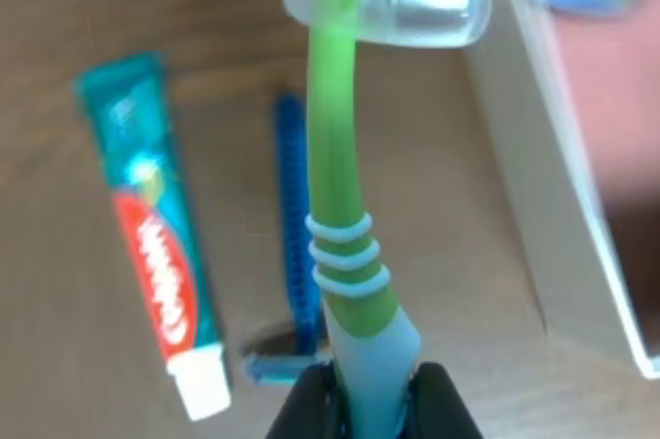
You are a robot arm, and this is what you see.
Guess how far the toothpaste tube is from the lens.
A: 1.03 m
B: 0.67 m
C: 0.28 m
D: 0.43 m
C: 0.28 m

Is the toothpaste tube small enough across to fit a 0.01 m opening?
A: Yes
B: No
B: No

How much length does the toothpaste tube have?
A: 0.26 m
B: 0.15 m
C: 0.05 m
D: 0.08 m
B: 0.15 m

